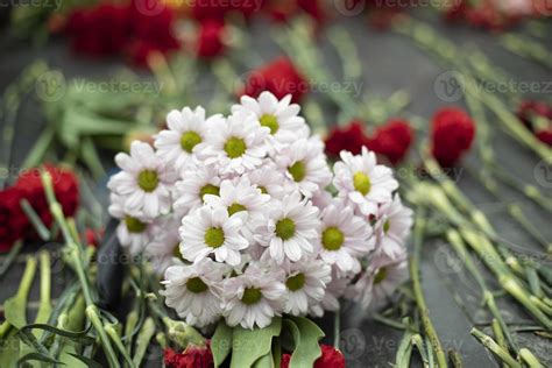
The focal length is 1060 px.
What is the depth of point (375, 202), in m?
0.81
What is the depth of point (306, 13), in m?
1.30
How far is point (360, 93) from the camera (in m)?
1.15
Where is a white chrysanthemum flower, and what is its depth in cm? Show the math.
Pixel: (142, 182)
Edges: (132, 143), (154, 218)
Size in pixels = √((154 - 132)² + (218 - 143)²) = 78 px
Physical size ≈ 6.0 cm
Distance = focal length × physical size / size in pixels = 1060 × 6.0 / 78 = 81.5 cm
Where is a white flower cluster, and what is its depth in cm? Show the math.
Pixel: (257, 216)
Edges: (108, 183), (404, 250)
Size in pixels = √((404 - 108)² + (250 - 183)²) = 303 px
Physical size ≈ 22.7 cm
Distance = focal length × physical size / size in pixels = 1060 × 22.7 / 303 = 79.4 cm
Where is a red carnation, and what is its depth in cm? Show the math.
Pixel: (59, 190)
Edges: (15, 183), (78, 198)
Size in pixels = √((78 - 15)² + (198 - 183)²) = 65 px
Physical size ≈ 5.6 cm
Distance = focal length × physical size / size in pixels = 1060 × 5.6 / 65 = 91.3 cm
